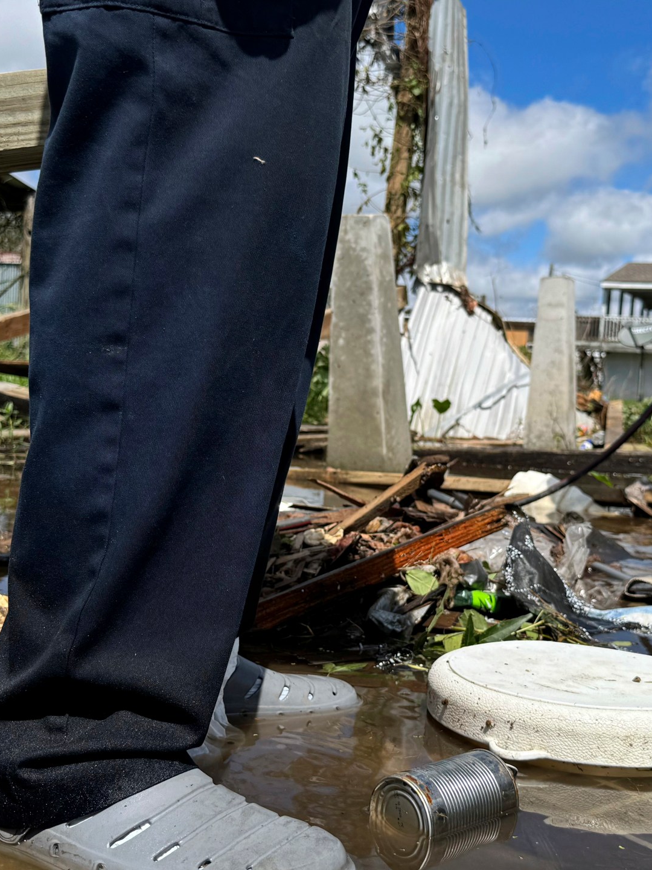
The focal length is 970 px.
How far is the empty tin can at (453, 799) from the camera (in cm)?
158.5
